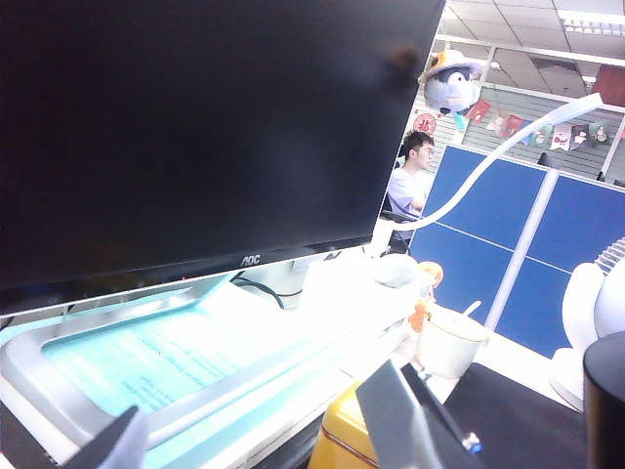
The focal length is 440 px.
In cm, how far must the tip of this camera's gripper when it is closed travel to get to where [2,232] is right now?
17.3

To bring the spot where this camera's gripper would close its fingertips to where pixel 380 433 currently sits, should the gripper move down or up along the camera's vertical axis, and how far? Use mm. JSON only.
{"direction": "down", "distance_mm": 31}

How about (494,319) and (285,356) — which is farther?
(494,319)

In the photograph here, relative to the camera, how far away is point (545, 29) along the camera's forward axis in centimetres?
446.6

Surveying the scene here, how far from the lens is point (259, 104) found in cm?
31.5

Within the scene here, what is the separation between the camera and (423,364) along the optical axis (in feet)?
2.282

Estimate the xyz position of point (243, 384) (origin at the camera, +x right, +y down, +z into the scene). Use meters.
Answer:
(-0.060, 0.115, 0.344)

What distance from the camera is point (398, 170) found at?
9.786ft

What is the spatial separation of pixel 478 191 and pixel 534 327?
2.463ft

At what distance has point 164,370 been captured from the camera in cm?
34.1

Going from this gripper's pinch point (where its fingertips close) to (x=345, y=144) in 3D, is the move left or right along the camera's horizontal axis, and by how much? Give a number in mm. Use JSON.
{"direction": "right", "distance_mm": 34}

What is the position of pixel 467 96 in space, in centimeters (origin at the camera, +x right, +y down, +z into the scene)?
(16.9, -16.1, 51.4)

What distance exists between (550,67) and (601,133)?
0.999m

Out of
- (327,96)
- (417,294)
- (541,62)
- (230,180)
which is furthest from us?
(541,62)

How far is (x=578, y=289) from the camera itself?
2.365ft

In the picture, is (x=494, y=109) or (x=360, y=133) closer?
(x=360, y=133)

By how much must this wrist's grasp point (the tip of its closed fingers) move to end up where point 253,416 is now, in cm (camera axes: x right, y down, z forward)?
(-4.2, 10.1, 24.5)

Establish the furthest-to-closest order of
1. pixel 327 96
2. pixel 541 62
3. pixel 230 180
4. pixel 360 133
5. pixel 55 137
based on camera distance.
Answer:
1. pixel 541 62
2. pixel 360 133
3. pixel 327 96
4. pixel 230 180
5. pixel 55 137

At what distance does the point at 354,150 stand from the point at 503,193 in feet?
6.757

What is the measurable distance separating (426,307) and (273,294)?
0.791 feet

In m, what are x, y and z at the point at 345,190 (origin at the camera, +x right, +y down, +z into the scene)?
(0.026, -0.049, 0.477)

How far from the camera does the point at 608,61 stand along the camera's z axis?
14.524 ft

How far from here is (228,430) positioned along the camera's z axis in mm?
312

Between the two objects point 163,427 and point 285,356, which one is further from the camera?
point 285,356

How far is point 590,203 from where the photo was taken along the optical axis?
2.081 metres

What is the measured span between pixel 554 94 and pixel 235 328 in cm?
514.5

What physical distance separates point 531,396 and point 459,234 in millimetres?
1814
